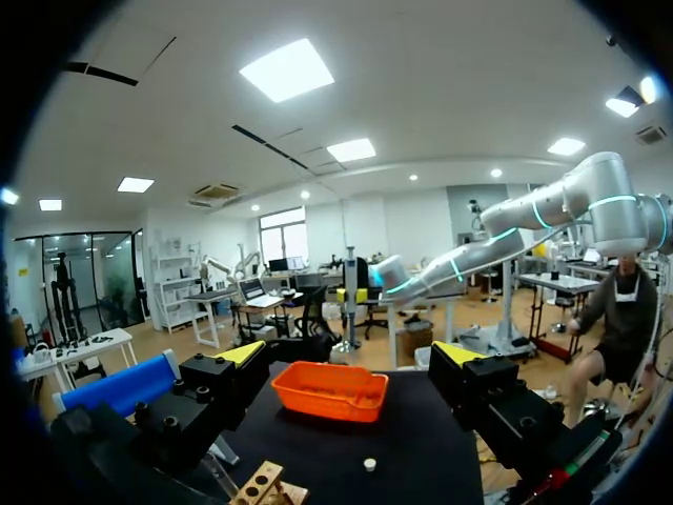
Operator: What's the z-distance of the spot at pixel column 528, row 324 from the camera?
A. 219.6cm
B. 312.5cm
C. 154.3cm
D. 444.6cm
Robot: A
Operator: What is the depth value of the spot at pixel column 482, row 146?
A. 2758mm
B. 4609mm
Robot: A
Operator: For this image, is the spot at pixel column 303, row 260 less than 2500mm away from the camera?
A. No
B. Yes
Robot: A
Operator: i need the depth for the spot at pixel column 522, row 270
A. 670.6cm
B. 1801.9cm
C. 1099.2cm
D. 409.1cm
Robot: D
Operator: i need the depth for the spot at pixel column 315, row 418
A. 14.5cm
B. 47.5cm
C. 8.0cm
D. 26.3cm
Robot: B
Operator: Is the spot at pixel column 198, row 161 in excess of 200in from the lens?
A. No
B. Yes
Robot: A
